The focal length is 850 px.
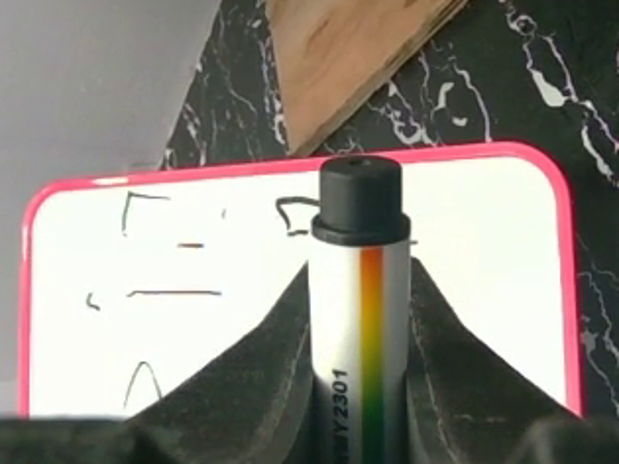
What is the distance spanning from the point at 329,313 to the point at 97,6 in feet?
2.181

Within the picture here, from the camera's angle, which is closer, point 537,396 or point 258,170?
point 537,396

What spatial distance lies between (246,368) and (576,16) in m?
0.303

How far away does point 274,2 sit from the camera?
59.1cm

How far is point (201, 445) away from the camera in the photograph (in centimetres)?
7.4

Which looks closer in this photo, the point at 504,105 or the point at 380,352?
the point at 380,352

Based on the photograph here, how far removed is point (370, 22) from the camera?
1.567ft

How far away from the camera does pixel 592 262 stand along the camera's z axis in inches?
13.57

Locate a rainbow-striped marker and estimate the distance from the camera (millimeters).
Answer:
[360,258], 91 millimeters

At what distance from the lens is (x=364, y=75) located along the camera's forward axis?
0.484m

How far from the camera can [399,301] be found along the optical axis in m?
0.094

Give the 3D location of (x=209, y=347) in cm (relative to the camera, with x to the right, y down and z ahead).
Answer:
(-4.4, 5.1, 39.2)

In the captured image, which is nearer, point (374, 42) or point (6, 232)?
point (374, 42)

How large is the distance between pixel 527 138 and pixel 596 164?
0.145 feet

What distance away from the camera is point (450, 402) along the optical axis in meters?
0.087

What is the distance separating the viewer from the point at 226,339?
0.388 m

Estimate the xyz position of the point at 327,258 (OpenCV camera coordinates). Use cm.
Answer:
(0.2, 0.3, 9.3)

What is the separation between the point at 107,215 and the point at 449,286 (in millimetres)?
178
